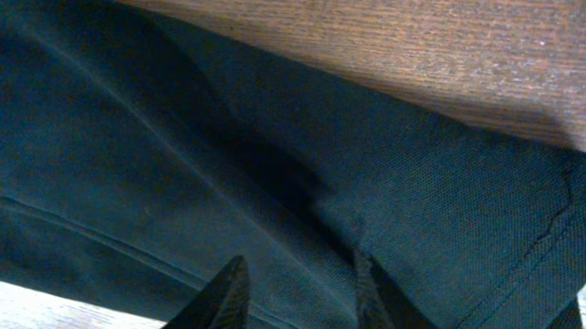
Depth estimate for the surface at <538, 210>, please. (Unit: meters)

That's 0.098 m.

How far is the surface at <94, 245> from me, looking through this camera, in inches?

The depth is 6.4 in.

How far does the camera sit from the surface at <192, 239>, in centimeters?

The camera is 14.6 cm from the surface at <192, 239>.

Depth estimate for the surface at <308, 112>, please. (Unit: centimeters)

About 12.9 cm from the camera.

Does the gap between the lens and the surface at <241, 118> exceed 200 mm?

no

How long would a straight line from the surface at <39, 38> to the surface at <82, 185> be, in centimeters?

Around 7.8 cm, point to point.

